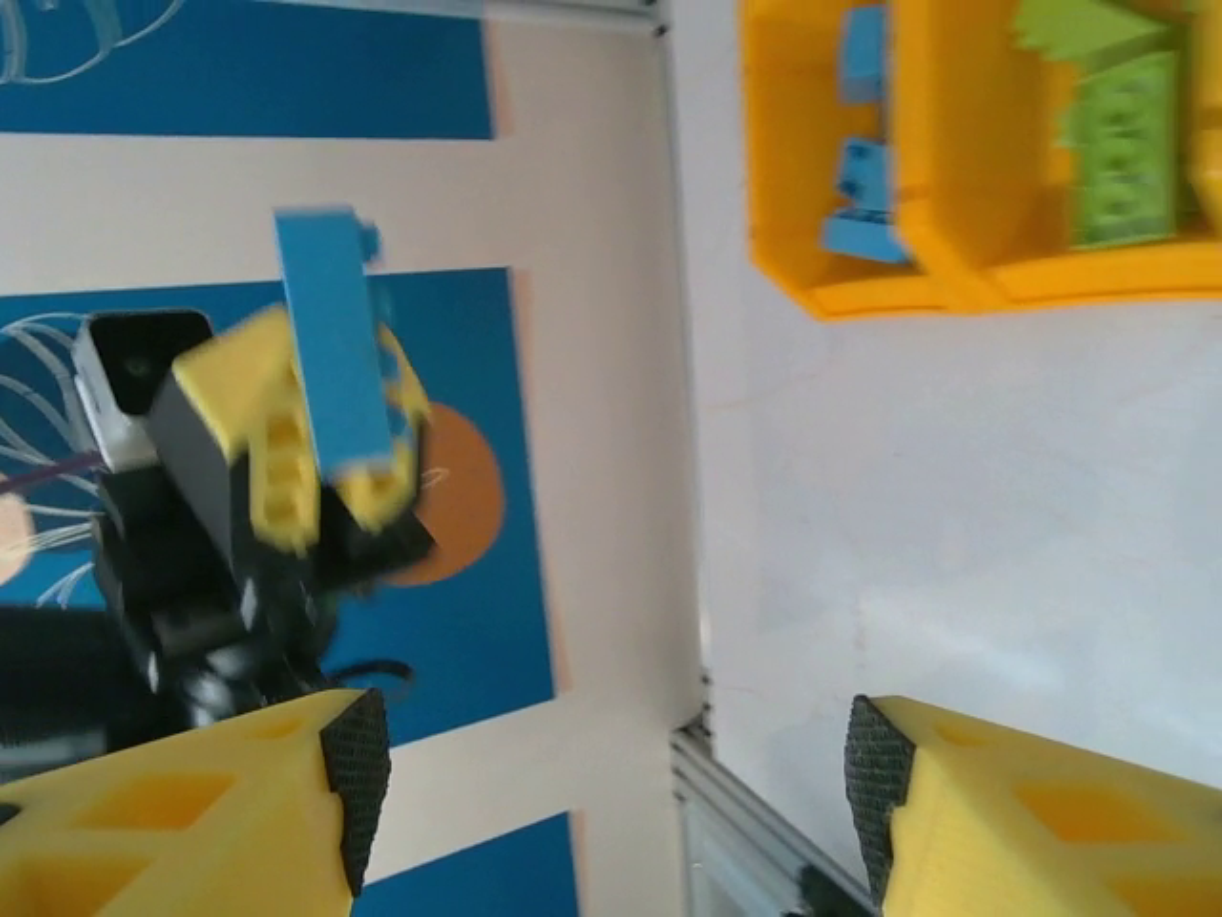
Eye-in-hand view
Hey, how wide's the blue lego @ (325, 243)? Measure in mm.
To grasp the blue lego @ (325, 243), the gripper must open about 19 millimeters.
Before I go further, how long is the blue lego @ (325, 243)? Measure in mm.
The longest visible dimension of the blue lego @ (325, 243) is 64 millimeters.
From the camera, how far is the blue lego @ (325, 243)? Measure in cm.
In camera coordinates, the blue lego @ (325, 243) has a depth of 18.4 centimeters.
